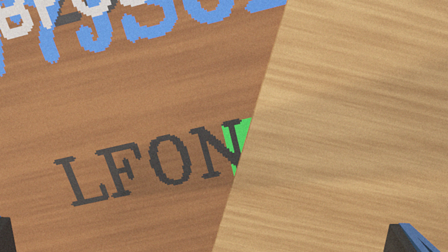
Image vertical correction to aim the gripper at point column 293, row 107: Up.
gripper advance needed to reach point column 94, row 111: 1 inch.
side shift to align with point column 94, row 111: Left by 1 inch.
